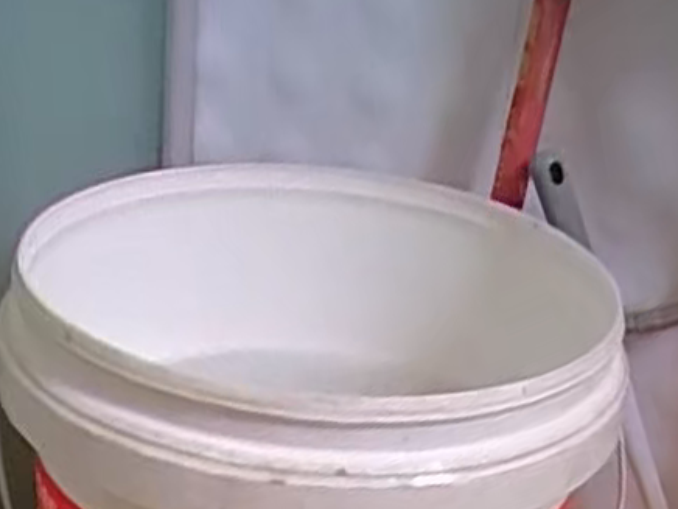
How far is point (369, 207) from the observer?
69.2cm

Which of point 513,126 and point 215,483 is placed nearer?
point 215,483

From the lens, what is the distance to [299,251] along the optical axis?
70.6cm

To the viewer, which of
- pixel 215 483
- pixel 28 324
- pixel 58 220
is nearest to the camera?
pixel 215 483

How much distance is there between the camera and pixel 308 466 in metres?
0.43

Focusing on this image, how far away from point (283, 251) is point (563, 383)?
0.27 m

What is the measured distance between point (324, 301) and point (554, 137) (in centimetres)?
18.0

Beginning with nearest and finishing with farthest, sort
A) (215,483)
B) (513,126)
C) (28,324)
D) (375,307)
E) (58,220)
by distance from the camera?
(215,483) < (28,324) < (58,220) < (513,126) < (375,307)

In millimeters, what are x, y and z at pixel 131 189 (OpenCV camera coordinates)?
(-111, -35, 618)

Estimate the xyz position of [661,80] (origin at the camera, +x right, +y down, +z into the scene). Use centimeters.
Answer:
(19.5, -10.5, 67.9)

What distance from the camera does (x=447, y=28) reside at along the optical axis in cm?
78.6

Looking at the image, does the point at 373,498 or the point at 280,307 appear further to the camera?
the point at 280,307

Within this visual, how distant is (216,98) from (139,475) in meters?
0.42

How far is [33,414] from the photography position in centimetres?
47.6

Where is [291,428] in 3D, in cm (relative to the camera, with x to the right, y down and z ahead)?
(-1.8, 6.6, 42.6)

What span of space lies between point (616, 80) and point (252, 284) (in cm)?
25.6

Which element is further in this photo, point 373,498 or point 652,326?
point 652,326

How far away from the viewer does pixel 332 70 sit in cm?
79.3

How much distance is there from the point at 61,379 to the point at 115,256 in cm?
18.9

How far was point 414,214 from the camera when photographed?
702 millimetres

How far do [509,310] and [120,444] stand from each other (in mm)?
289

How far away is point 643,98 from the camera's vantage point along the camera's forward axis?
26.89 inches

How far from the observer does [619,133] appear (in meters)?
0.69
